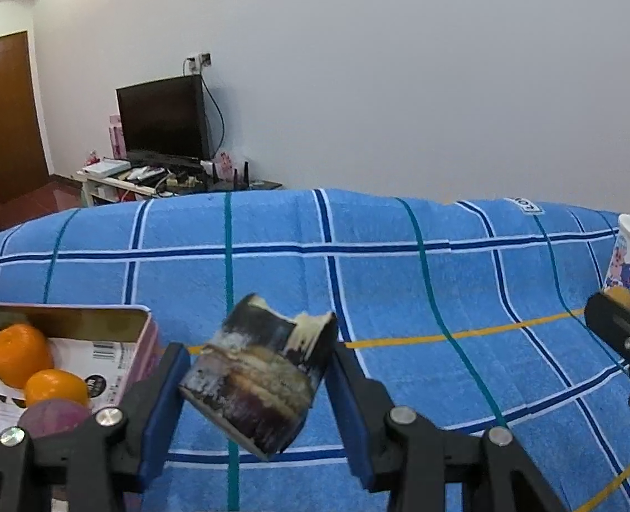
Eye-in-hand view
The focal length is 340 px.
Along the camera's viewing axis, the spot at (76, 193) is 111.5 in out.
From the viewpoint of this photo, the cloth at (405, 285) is 10.3 in away.
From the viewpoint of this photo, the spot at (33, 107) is 105.8 in away.
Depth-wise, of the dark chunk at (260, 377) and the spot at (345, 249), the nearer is the dark chunk at (260, 377).
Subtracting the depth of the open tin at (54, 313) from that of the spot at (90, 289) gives 1.9 in.
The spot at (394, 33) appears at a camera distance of 40.4 in.
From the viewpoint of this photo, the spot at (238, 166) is 58.7 in away.
